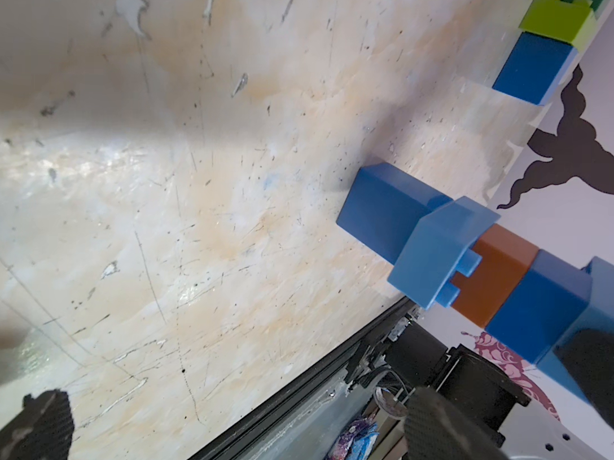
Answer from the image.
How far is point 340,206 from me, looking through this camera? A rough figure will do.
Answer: 8 in
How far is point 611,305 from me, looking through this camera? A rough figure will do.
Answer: 6 in
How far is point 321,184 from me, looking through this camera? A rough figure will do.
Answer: 7 in
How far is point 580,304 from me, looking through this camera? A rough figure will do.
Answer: 6 in
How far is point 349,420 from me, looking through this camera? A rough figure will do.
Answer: 33 in
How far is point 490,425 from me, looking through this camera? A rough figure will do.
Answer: 18 in
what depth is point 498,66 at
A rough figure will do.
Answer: 11 in
